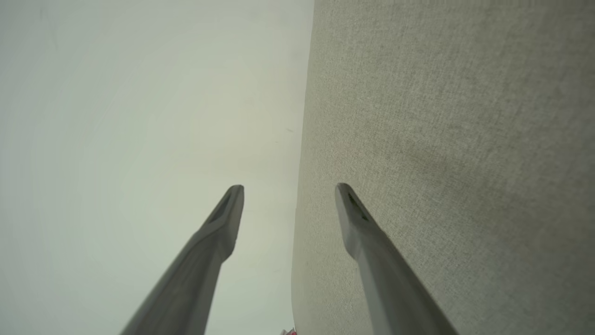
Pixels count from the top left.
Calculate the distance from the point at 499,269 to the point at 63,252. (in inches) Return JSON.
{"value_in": 40.4}
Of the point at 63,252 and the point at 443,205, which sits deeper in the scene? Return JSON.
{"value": "point at 63,252"}
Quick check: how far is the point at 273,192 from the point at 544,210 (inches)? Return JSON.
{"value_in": 26.5}
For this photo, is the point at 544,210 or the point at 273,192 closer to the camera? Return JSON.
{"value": "point at 544,210"}
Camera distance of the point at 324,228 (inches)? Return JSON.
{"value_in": 12.2}
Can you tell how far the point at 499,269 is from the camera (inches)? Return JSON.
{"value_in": 4.2}
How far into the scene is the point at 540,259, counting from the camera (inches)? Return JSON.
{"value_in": 3.6}
